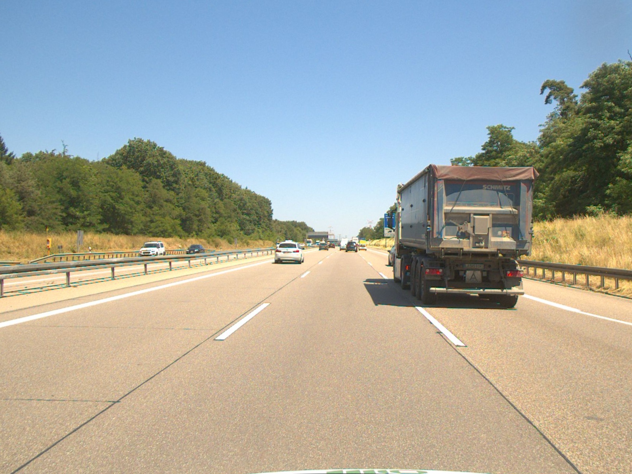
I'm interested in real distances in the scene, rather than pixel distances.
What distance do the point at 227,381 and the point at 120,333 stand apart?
4162 mm

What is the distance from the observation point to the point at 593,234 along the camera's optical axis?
1300 inches

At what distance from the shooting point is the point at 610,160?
52.9 m

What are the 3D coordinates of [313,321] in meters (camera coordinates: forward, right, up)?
(12.16, -0.04, -1.54)

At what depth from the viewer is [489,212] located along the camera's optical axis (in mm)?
14044

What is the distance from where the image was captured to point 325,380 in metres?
7.07

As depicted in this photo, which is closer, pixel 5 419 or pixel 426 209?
pixel 5 419

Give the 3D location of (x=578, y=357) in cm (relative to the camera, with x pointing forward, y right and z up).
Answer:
(854, 357, -156)

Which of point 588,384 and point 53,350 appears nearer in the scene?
point 588,384

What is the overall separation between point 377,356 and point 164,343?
3245 mm

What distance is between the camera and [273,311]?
1382cm

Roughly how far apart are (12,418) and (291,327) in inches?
247

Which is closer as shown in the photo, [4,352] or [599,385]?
[599,385]

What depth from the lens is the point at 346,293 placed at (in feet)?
62.2

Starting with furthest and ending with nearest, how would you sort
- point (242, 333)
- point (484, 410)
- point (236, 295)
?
point (236, 295)
point (242, 333)
point (484, 410)

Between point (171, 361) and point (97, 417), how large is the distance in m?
2.68

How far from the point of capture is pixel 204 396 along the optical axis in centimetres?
631

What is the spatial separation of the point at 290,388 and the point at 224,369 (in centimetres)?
136

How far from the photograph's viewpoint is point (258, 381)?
7.03 meters

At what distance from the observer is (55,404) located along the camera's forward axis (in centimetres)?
594

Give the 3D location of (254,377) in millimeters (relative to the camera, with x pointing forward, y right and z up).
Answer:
(7168, -682, -1495)

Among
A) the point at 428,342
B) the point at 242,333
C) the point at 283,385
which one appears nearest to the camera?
the point at 283,385

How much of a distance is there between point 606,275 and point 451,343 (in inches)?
736
